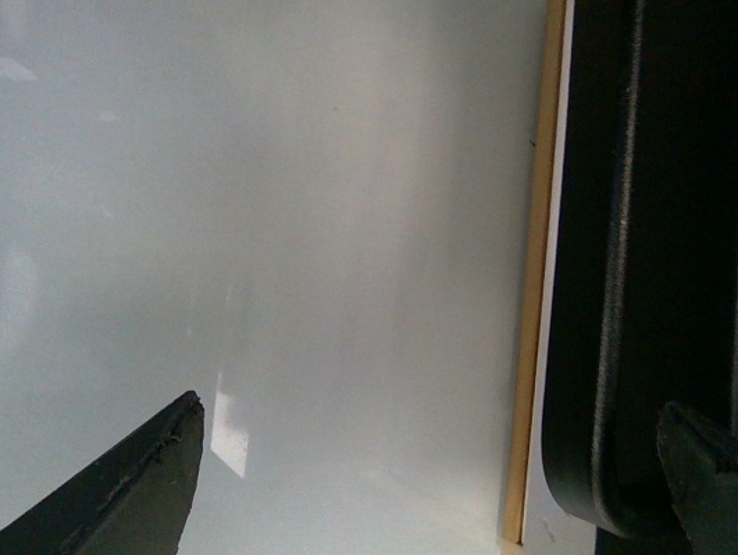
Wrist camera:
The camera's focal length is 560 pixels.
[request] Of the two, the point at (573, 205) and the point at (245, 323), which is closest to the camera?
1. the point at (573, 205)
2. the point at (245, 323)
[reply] 1
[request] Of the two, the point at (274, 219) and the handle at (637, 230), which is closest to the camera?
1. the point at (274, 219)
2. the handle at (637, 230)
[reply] 2
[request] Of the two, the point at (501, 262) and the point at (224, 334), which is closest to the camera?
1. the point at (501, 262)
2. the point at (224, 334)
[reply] 2
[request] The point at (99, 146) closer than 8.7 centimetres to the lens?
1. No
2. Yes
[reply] 1
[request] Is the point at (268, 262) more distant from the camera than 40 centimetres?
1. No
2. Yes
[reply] 1
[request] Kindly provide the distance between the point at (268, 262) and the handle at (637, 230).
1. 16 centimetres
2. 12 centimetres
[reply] 1
